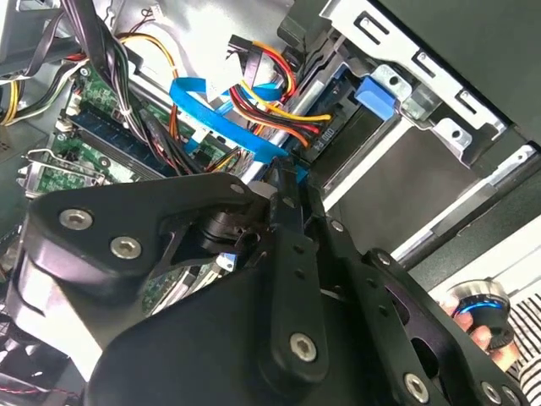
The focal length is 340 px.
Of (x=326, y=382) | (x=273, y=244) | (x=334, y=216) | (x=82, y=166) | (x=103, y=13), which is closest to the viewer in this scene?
(x=326, y=382)

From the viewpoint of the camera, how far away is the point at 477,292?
38.1 cm

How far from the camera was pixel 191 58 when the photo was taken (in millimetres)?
284

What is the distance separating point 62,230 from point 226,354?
0.132 feet

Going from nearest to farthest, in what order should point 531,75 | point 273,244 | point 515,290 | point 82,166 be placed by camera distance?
1. point 273,244
2. point 531,75
3. point 82,166
4. point 515,290

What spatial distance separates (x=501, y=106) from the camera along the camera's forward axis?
0.118 metres

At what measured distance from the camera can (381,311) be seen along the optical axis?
0.085 m

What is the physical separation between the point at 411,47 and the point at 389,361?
0.330 ft

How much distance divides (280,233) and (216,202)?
0.072ft

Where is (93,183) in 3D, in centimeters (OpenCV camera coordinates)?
(-17.7, -1.9, 33.7)

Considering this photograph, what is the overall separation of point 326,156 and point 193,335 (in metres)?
0.114

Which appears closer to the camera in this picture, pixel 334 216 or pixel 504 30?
pixel 504 30

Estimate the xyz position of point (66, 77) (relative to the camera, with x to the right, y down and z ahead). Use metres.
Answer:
(-0.171, -0.105, 0.280)

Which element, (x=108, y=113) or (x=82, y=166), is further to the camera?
(x=82, y=166)

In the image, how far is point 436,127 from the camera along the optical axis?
0.140 metres

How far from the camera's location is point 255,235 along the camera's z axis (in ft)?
0.354

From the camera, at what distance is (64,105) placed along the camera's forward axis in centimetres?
30.9

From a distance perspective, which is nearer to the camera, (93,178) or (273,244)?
(273,244)

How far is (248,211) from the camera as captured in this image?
112 mm

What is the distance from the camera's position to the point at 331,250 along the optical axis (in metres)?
0.112

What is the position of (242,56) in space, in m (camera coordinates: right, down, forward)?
(-0.012, -0.066, 0.152)

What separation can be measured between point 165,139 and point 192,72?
7.8 cm

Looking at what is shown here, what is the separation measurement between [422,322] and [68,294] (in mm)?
92
